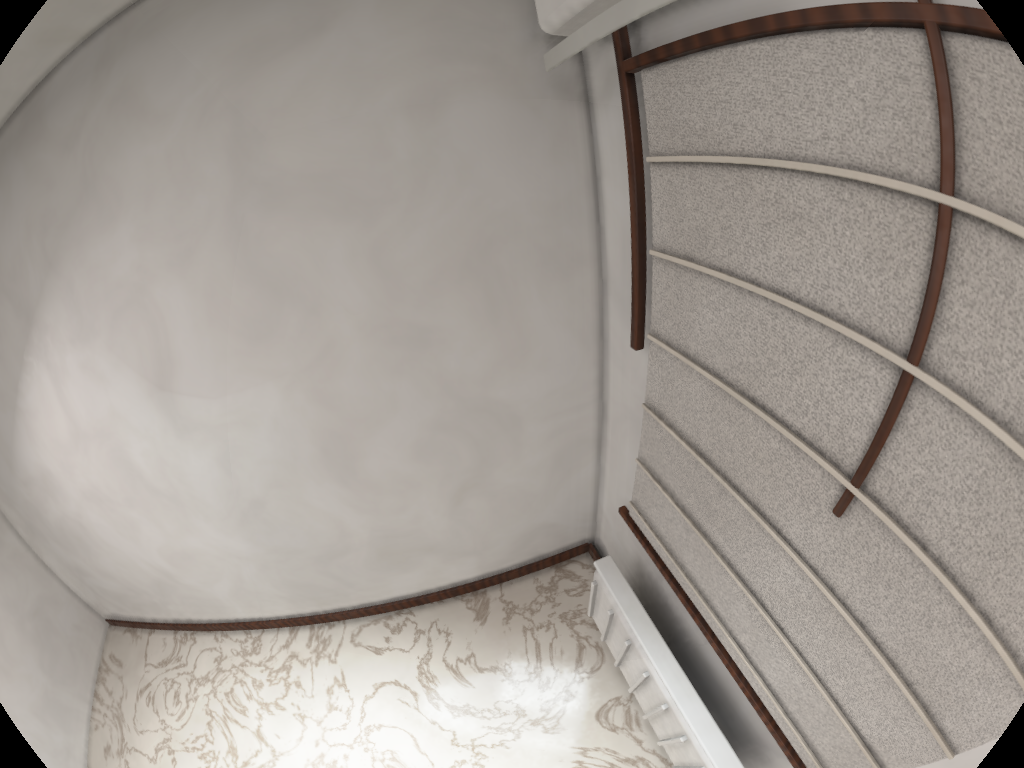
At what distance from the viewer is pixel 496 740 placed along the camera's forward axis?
3.322 feet

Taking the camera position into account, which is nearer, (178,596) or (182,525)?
(182,525)

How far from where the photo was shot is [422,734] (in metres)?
1.03

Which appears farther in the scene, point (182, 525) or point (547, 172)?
point (182, 525)

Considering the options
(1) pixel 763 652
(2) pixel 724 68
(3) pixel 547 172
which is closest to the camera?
(2) pixel 724 68

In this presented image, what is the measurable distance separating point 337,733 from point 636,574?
1.63 meters

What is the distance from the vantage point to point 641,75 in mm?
532

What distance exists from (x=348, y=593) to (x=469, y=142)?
1.95 meters

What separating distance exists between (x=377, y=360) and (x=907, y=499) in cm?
121.9

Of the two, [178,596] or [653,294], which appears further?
[178,596]

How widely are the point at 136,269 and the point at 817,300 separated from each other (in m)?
1.56

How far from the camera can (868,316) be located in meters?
0.31

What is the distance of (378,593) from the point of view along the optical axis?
1.55 meters

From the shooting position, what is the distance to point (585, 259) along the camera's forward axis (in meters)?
1.06

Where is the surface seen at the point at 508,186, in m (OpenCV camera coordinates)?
(-0.009, -0.535, 0.886)

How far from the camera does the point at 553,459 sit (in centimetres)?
142.6

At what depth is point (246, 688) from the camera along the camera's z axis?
3.577 feet

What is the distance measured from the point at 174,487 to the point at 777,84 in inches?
78.60

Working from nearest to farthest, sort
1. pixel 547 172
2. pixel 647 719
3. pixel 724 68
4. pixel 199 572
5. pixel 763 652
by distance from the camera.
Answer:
pixel 724 68 → pixel 763 652 → pixel 547 172 → pixel 647 719 → pixel 199 572

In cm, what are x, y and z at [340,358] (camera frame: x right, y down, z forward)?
(-49.6, -7.4, 97.0)

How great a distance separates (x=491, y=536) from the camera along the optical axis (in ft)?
5.09

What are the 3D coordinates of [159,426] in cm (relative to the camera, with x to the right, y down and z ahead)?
(-122.0, 14.7, 83.0)

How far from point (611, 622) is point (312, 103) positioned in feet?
6.35
